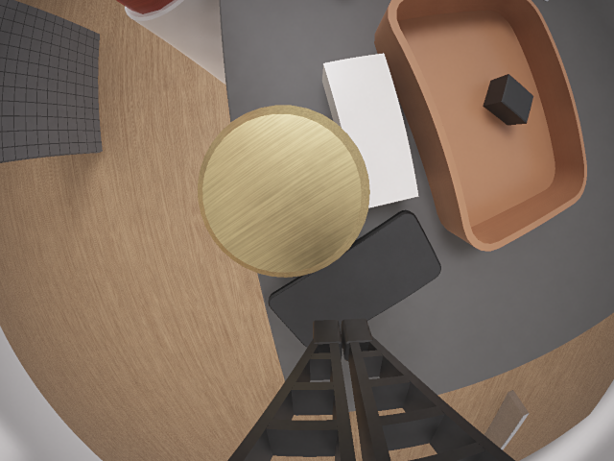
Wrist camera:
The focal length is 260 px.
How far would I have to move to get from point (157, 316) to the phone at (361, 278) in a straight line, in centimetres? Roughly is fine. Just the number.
141

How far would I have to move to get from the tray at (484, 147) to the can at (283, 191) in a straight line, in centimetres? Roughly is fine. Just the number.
21

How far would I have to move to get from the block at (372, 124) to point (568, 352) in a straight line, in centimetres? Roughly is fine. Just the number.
279

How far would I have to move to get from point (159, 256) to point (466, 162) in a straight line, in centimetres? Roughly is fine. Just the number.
129

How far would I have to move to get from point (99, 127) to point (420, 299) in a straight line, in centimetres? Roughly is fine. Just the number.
148

